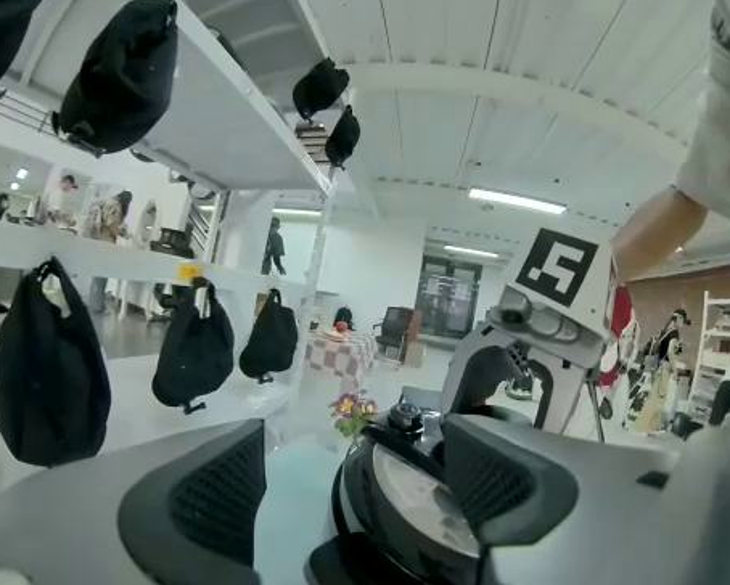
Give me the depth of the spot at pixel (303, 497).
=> The camera is 0.344 m from the spot at pixel (303, 497).
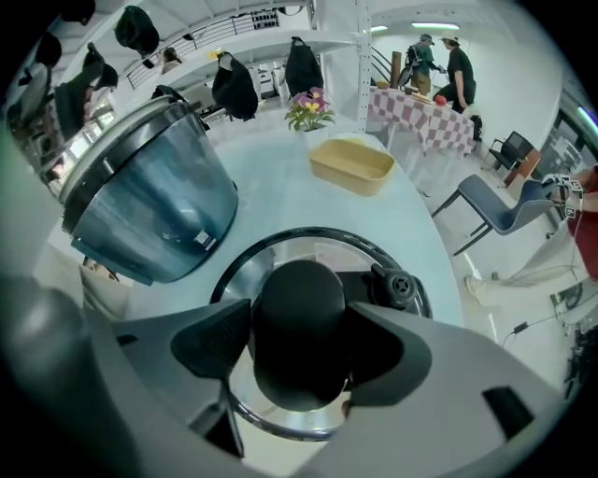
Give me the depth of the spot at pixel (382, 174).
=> The camera is 0.258 m from the spot at pixel (382, 174).
